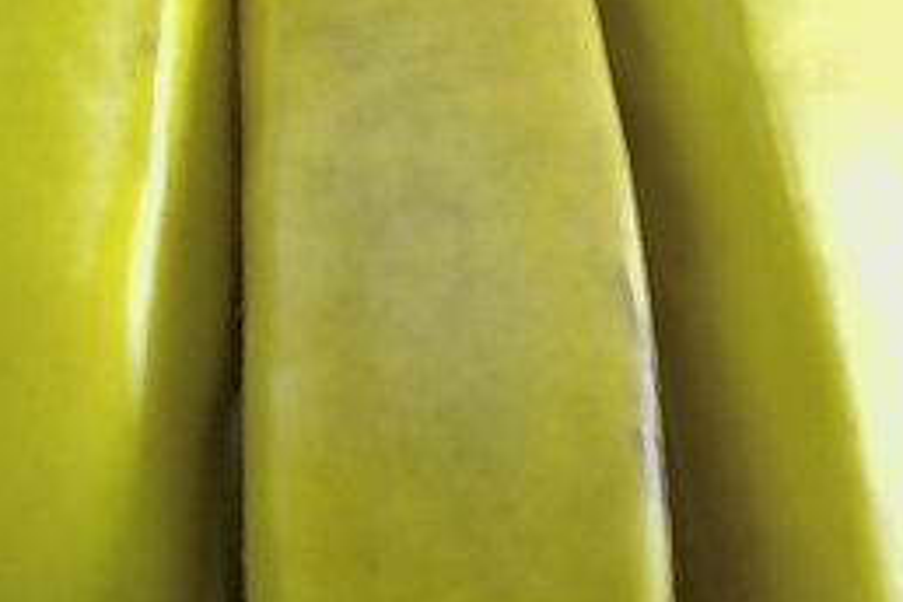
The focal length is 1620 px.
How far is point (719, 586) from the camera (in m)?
0.144
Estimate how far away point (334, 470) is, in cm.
11.9
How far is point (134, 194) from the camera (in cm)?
14.1
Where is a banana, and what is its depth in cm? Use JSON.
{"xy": [460, 586], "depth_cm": 11.5}
